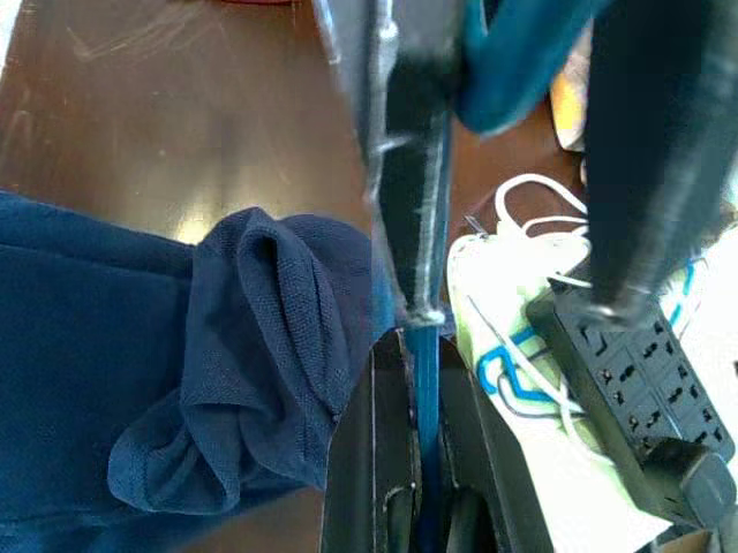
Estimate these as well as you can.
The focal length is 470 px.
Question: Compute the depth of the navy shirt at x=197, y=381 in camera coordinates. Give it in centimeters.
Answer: Depth: 17 centimeters.

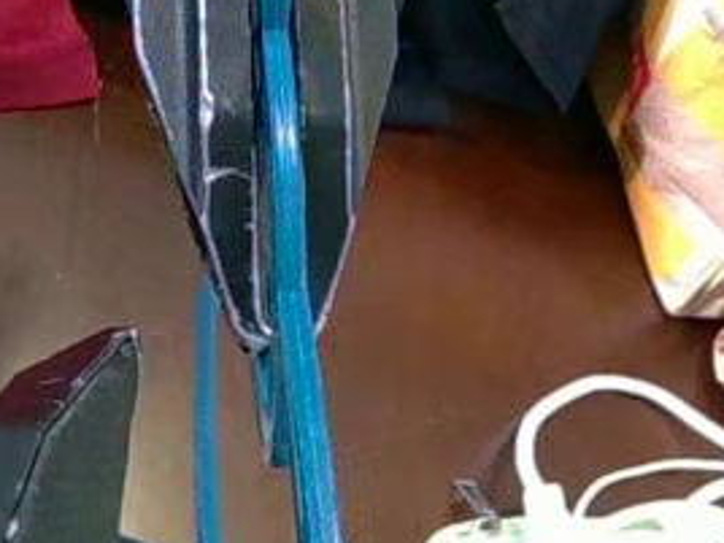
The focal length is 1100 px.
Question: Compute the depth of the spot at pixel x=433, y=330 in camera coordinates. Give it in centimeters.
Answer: Depth: 42 centimeters.

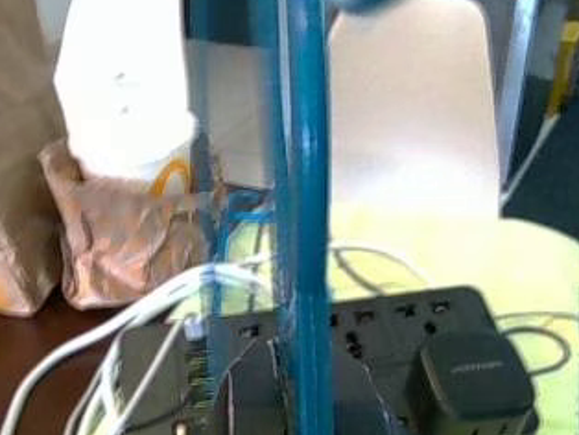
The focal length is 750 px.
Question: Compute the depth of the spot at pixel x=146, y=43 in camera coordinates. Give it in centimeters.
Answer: Depth: 47 centimeters.

